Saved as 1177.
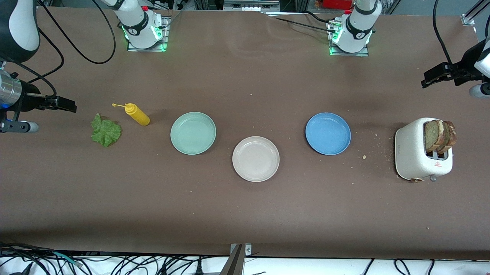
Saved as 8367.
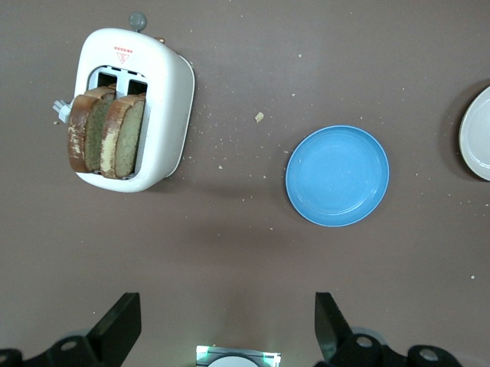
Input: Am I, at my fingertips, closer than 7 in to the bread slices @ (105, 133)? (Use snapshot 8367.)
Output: No.
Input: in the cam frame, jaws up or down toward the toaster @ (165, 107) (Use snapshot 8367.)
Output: Up.
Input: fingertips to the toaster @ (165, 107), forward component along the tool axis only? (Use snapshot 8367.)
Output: Roughly 10.1 in.
